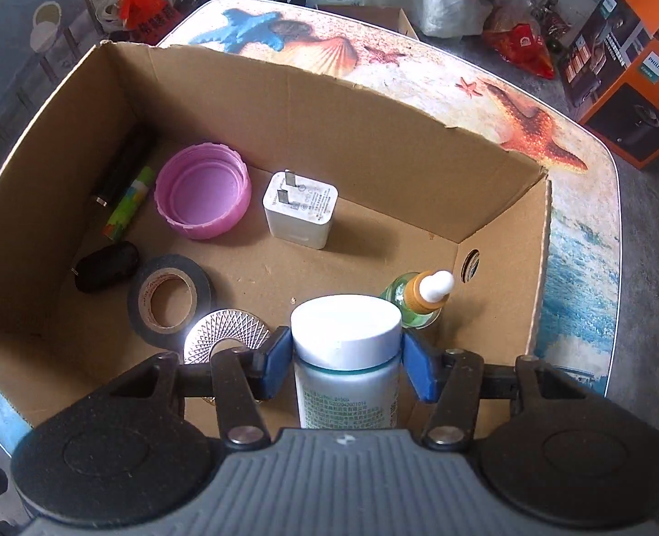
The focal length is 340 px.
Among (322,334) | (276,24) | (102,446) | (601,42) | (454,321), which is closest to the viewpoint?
(102,446)

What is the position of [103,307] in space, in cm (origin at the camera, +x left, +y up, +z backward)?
(18.4, -3.3, -23.4)

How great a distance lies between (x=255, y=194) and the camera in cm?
26.7

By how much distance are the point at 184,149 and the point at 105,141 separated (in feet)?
0.24

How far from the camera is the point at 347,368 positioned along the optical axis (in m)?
0.11

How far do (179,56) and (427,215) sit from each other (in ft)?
0.69

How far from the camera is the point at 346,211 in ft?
0.88

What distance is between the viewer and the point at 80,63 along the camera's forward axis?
15.9 cm

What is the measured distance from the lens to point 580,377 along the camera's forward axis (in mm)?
247

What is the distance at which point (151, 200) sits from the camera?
25.9 cm

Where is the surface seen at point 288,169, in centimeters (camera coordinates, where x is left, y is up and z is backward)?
(3.2, 7.6, -25.7)

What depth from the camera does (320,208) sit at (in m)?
0.21

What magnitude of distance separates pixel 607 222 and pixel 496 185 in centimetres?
24.7

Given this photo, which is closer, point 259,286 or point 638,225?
point 259,286

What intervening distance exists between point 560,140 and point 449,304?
26.7 centimetres

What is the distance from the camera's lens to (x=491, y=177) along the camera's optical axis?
0.18m

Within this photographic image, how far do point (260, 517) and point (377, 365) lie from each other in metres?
0.08

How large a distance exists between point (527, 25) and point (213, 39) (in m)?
1.20

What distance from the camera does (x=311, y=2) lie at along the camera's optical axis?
35.99 inches

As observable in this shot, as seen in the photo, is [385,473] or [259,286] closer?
[385,473]

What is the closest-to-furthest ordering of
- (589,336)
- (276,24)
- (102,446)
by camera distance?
(102,446)
(589,336)
(276,24)

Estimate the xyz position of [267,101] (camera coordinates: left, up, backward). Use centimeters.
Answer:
(4.0, 10.3, -19.4)
